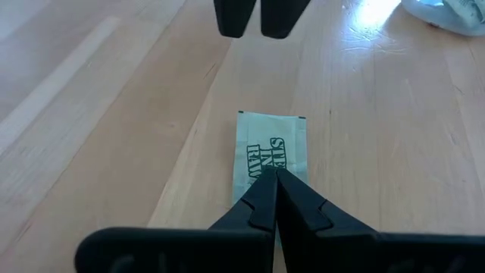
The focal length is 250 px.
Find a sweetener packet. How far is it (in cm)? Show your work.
Location: (270, 148)
Edges: (234, 157), (306, 157)
Size in pixels = 306 - 234 = 72 px
Physical size ≈ 3.2 cm
Depth = focal length * physical size / size in pixels = 250 * 3.2 / 72 = 11.1 cm
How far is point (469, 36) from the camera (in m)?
0.163
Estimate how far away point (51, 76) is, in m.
0.134
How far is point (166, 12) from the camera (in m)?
0.168
